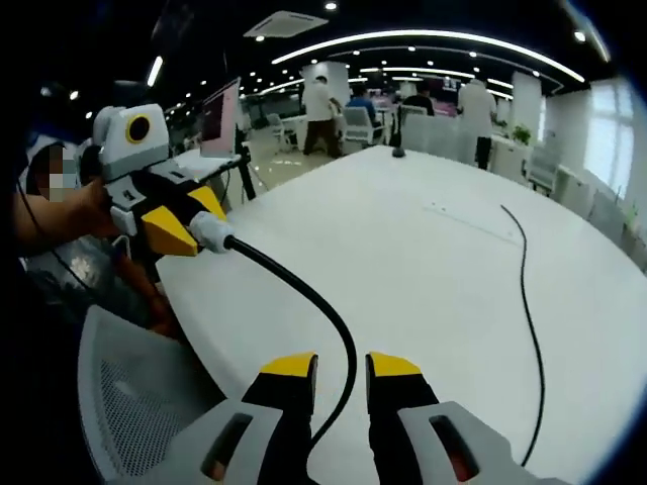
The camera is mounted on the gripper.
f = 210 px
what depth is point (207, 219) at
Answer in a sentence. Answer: The image puts point (207, 219) at a depth of 113 millimeters.
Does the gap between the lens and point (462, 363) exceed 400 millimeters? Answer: nope
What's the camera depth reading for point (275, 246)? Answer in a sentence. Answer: From the lens, point (275, 246) is about 437 millimeters away.
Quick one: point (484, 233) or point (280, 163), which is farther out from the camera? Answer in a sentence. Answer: Between point (280, 163) and point (484, 233), the object deeper in the scene is point (280, 163).
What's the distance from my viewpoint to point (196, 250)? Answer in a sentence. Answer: The depth of point (196, 250) is 115 millimeters.
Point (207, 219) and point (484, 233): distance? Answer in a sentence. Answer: Point (207, 219) and point (484, 233) are 541 millimeters apart.
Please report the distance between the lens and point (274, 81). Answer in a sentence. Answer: The camera is separated from point (274, 81) by 4311 millimeters.
